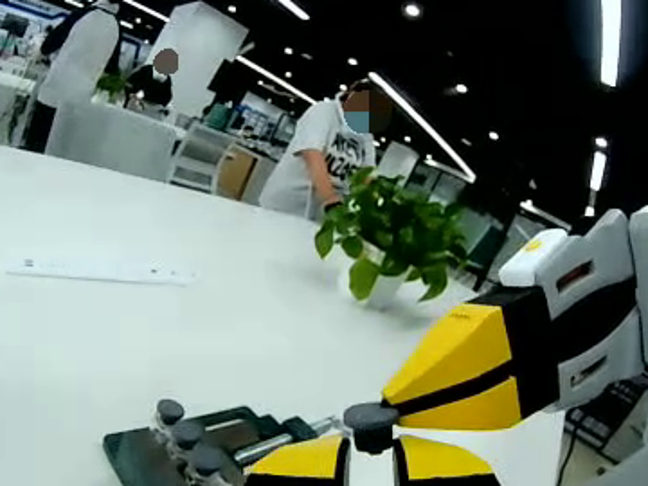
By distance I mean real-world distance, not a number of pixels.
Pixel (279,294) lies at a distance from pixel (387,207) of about 11.4 inches.
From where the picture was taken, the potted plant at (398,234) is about 30.3 inches away.
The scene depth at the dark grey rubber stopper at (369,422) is 4.2 inches.
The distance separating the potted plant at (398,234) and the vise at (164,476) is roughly 26.0 inches.
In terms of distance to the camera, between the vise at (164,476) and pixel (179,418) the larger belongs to pixel (179,418).
